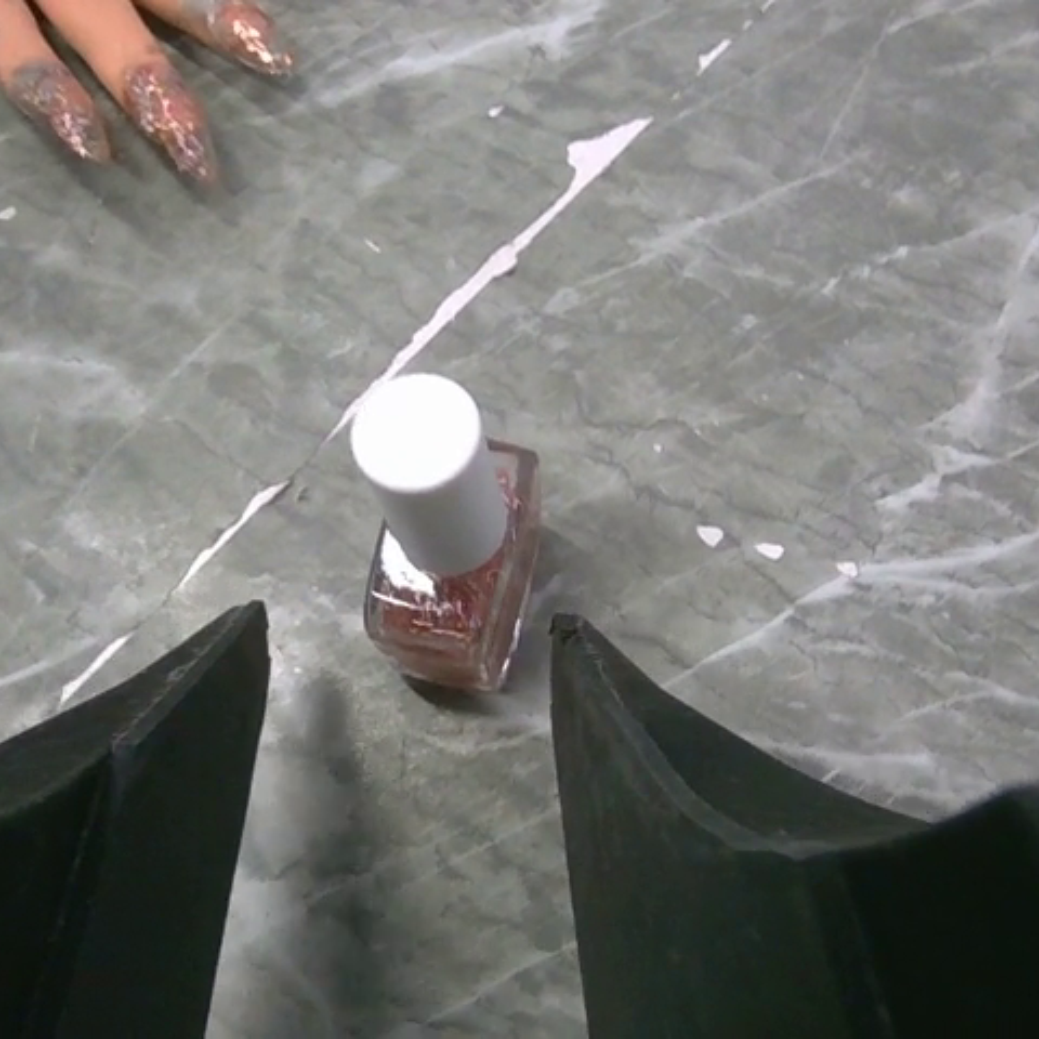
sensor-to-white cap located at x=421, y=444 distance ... 11 centimeters
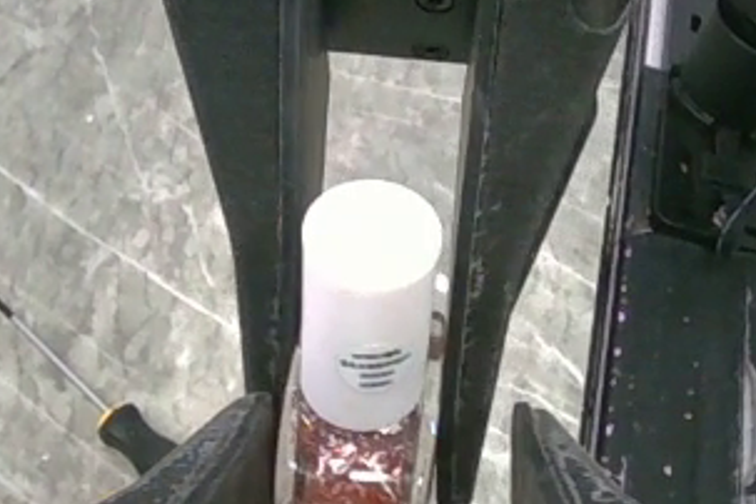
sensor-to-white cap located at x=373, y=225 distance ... 12 centimeters
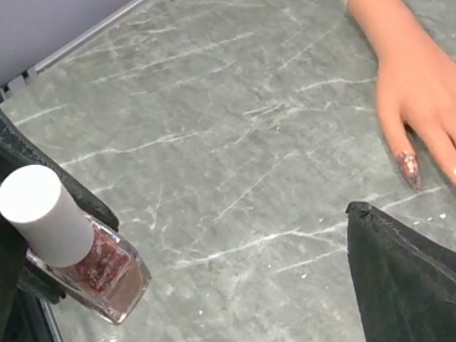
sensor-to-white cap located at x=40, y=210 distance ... 13 centimeters
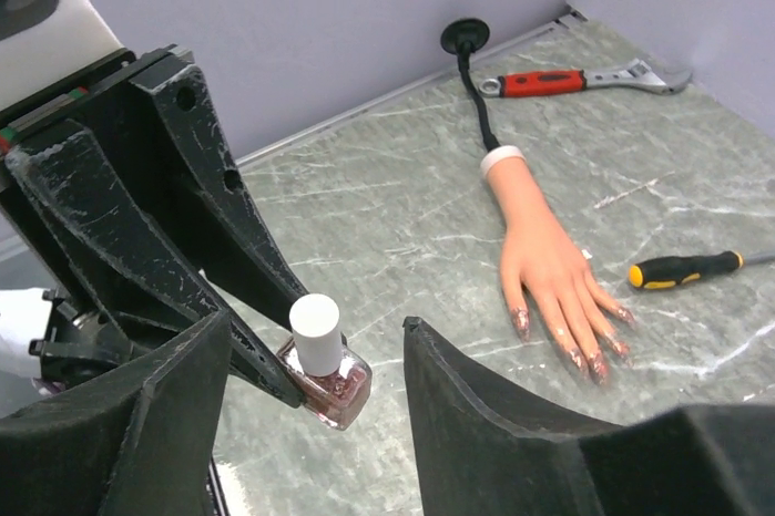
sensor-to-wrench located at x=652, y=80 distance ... 61 centimeters
